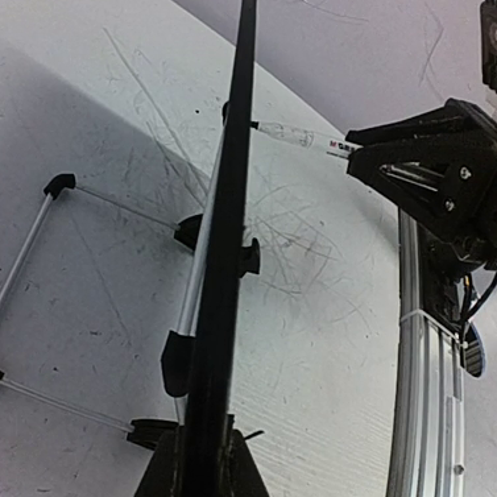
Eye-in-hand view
* **the white marker located at column 328, row 145 lateral offset:** 6.3 centimetres to the right
* **axial distance tip to the white marker located at column 328, row 145:** 15.6 centimetres
* **gripper-frame up/down to the white marker located at column 328, row 145:** 2.4 centimetres up
